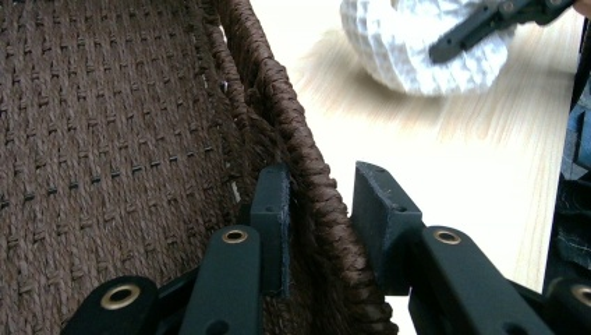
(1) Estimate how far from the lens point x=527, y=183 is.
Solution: 24.7 cm.
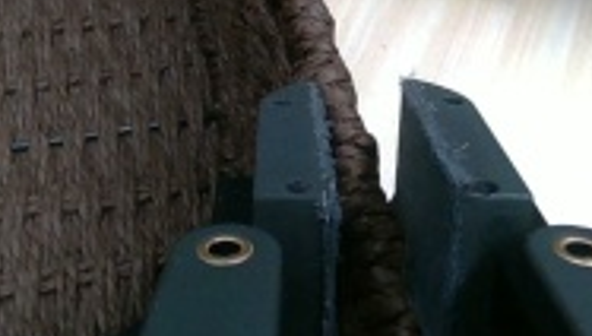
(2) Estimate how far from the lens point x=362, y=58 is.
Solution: 28.0 cm.
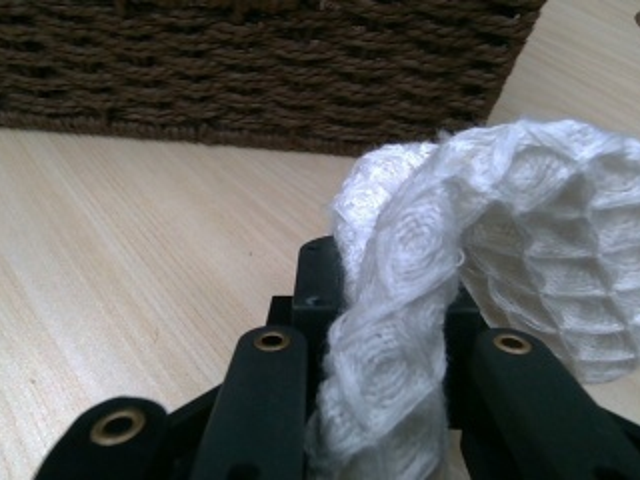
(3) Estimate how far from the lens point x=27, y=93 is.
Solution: 19.7 cm.
